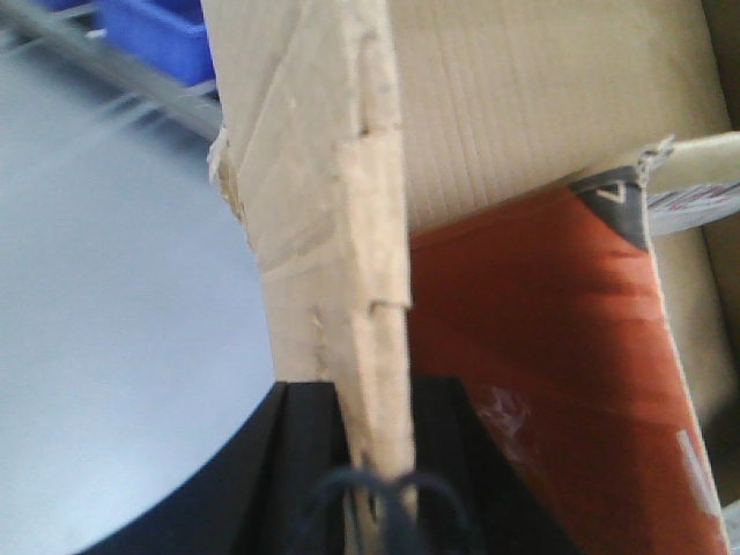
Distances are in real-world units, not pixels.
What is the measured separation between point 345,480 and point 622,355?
0.302 feet

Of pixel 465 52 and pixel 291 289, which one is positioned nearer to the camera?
pixel 291 289

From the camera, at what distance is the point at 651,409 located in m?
0.143

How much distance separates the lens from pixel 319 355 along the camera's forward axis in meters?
0.113

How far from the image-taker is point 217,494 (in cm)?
7.4

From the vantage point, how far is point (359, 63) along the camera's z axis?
0.079 metres

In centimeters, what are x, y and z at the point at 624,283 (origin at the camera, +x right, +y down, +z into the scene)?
(6.3, 0.7, 13.6)

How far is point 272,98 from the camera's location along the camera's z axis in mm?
125

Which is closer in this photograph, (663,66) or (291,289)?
(291,289)

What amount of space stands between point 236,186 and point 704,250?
292 millimetres

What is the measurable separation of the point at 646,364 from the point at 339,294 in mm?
89

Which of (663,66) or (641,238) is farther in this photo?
(663,66)

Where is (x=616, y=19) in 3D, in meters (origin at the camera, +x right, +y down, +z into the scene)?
(0.148, -0.133, 0.328)

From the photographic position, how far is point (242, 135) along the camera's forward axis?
17.0 centimetres

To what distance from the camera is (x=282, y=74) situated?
11.3 cm

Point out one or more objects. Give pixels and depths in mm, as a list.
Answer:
- cardboard box (519, 94): 305 mm

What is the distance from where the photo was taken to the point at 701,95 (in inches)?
13.52

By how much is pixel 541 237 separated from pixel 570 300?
0.060 feet
